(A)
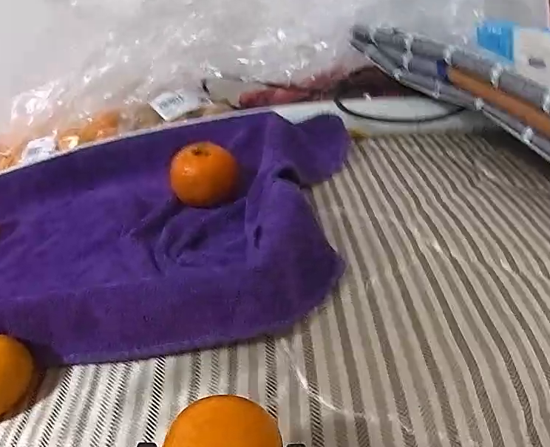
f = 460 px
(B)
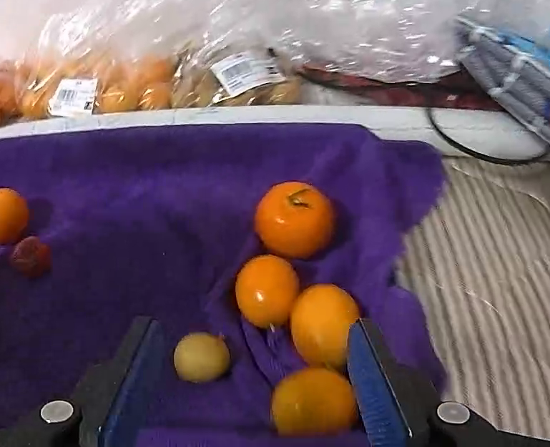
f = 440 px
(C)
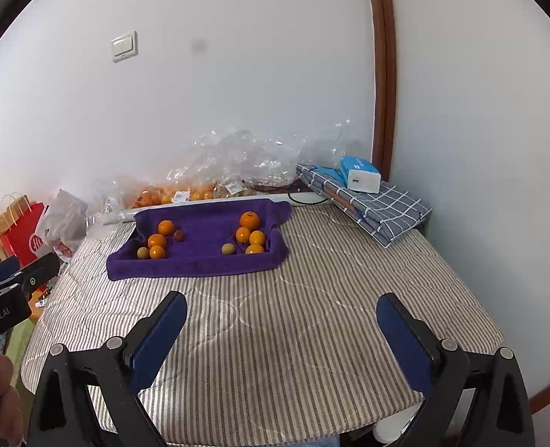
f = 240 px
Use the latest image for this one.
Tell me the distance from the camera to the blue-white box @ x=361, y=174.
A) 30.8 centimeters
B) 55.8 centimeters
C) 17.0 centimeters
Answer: B
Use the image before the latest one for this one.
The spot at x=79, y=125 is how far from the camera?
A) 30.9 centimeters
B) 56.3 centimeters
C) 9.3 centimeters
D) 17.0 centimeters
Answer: A
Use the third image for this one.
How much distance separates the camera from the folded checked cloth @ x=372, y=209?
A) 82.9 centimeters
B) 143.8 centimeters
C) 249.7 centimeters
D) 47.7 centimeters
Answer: D
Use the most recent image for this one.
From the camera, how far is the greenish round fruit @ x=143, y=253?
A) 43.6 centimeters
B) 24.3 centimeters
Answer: A
